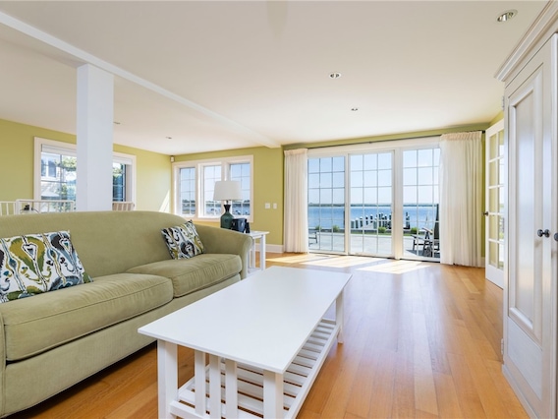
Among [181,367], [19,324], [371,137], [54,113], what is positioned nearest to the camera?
[19,324]

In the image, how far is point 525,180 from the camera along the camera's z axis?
1.25m

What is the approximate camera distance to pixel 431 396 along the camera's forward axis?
1296mm

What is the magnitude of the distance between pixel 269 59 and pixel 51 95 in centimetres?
276

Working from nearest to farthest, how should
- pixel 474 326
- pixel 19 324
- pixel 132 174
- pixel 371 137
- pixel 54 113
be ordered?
1. pixel 19 324
2. pixel 474 326
3. pixel 54 113
4. pixel 371 137
5. pixel 132 174

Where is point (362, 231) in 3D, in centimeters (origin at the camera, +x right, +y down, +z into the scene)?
(165, 43, 501)

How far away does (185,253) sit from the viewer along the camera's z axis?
2.60 m

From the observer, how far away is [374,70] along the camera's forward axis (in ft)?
8.15

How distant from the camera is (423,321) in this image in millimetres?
2170

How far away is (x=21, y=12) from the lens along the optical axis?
6.14 ft

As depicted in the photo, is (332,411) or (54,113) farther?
(54,113)

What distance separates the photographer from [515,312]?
4.37ft

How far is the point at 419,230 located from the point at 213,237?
11.9 ft

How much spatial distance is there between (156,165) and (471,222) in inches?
260

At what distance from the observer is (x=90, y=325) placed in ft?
4.63

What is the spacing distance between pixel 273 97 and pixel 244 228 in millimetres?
1741

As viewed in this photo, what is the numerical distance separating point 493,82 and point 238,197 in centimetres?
321

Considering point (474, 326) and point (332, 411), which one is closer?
point (332, 411)

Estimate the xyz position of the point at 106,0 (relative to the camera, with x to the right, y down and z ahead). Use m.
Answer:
(-1.11, -1.35, 1.74)

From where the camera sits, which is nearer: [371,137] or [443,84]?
[443,84]

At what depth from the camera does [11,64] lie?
2531mm

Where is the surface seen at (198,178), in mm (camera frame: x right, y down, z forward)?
(-1939, -761, 6491)

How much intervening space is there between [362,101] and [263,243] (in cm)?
229
